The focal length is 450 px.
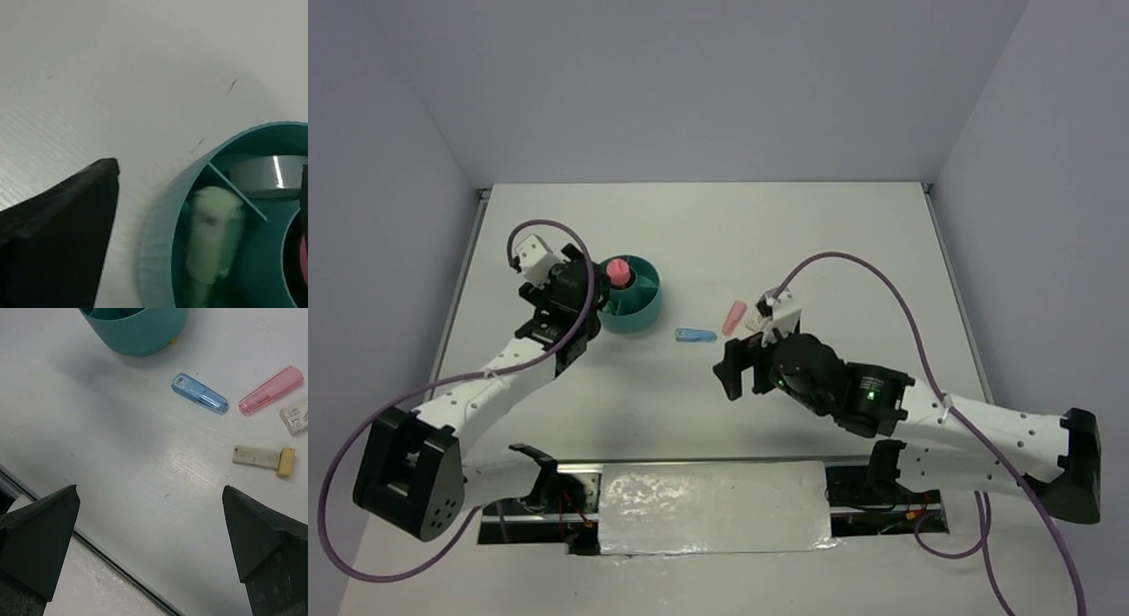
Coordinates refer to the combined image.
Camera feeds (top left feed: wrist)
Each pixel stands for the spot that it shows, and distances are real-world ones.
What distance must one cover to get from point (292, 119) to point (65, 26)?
0.610ft

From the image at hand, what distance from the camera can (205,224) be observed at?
0.228 m

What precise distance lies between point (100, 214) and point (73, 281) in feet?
0.082

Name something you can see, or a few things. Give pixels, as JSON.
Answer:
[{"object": "tape ring", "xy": [275, 173]}]

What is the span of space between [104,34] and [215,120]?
101 mm

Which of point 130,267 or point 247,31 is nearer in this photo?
point 130,267

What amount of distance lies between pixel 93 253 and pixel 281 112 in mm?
252

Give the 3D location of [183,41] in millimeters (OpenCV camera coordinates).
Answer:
(22, -87, 338)

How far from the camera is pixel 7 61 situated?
30.2 centimetres

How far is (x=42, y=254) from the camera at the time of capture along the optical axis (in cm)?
9.7

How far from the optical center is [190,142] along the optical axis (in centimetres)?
32.0

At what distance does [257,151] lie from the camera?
0.267 meters

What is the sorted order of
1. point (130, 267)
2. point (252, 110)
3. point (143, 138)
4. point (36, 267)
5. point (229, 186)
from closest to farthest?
point (36, 267)
point (229, 186)
point (130, 267)
point (143, 138)
point (252, 110)

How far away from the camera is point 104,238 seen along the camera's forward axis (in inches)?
5.62

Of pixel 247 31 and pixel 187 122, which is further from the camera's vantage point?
pixel 247 31

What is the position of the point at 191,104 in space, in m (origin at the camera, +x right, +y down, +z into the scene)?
(0.028, -0.037, 0.327)

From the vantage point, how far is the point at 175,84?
1.076 ft

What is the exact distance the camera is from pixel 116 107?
313 mm
